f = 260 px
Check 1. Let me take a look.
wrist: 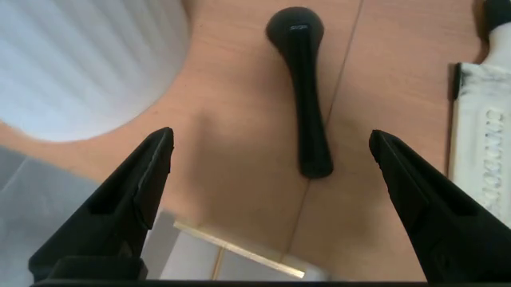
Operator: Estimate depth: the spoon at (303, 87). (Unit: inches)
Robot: 8.8 inches
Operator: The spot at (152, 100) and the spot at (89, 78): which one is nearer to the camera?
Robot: the spot at (89, 78)
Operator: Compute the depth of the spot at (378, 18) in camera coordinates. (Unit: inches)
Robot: 11.2 inches
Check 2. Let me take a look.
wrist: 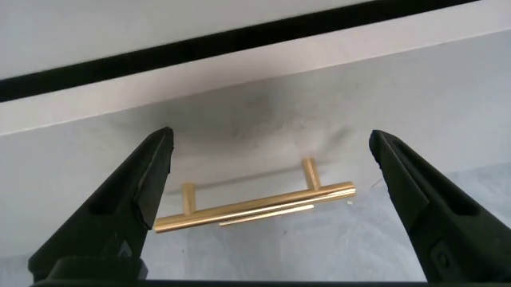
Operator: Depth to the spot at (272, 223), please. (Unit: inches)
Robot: 25.3 inches
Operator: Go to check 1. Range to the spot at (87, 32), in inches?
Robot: 5.5 inches
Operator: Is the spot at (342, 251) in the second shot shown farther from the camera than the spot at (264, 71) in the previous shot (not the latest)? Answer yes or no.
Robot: yes
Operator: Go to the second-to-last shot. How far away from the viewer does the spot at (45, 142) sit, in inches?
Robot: 9.3 inches
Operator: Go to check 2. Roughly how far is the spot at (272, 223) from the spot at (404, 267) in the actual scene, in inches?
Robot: 12.0 inches
